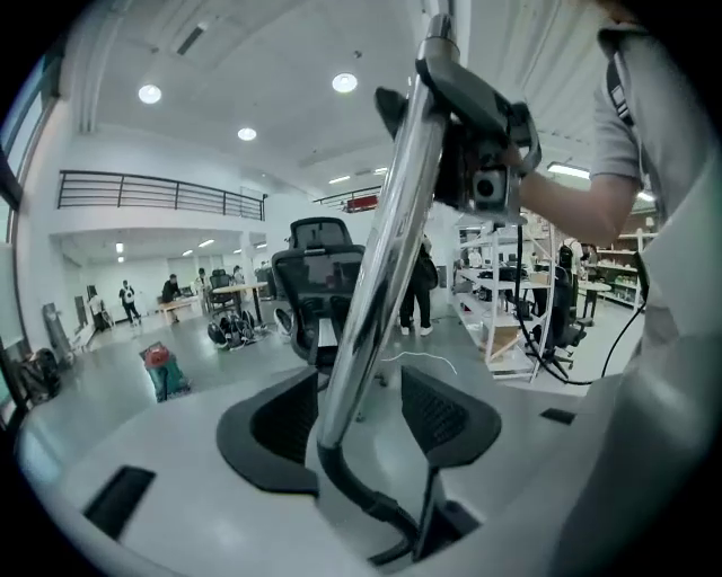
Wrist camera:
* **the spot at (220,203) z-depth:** 423 centimeters
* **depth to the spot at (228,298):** 354 centimeters
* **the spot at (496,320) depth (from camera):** 142 centimeters
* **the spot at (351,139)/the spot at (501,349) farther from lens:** the spot at (351,139)
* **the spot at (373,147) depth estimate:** 604 centimeters
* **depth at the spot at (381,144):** 590 centimeters
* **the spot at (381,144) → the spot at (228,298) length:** 778 centimeters
